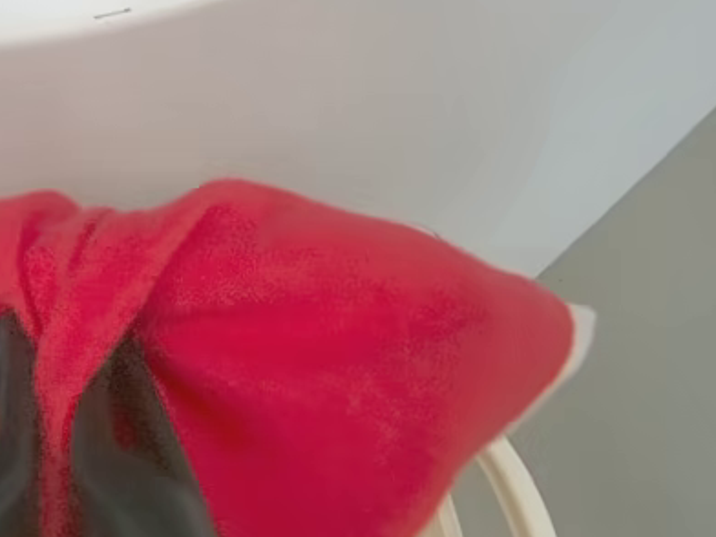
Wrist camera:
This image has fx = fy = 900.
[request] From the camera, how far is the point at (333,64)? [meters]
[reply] 0.287
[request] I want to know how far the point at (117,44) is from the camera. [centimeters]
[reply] 25.1
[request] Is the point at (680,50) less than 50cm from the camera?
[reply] Yes
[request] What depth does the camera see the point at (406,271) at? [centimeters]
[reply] 11.2
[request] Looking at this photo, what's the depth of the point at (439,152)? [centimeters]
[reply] 34.5
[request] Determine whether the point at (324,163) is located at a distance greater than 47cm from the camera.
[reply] No
